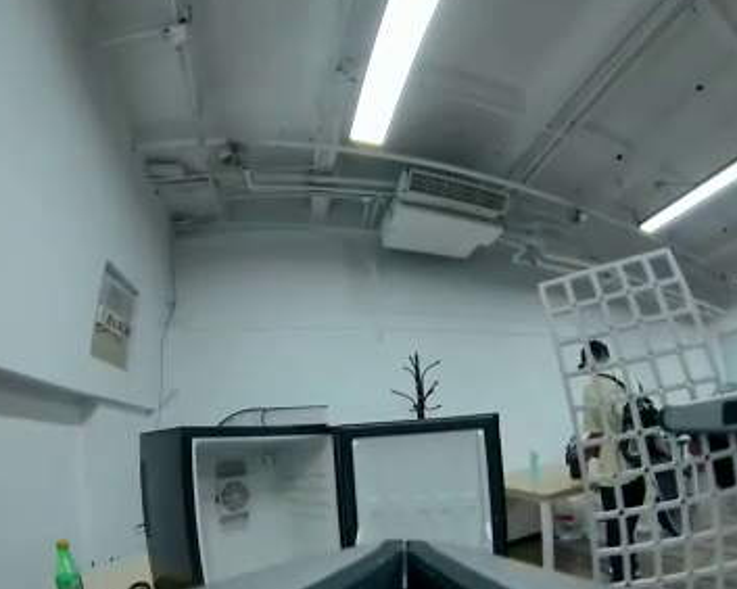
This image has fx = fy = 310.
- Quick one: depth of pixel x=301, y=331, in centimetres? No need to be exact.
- About 256 cm
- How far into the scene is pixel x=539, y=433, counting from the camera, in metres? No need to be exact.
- About 2.57 m
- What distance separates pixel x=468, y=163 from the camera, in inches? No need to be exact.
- About 107 in
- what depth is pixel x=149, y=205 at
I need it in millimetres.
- About 2184 mm
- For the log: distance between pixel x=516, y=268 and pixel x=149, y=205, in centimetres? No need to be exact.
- About 341 cm
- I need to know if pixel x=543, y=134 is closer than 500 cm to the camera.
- Yes
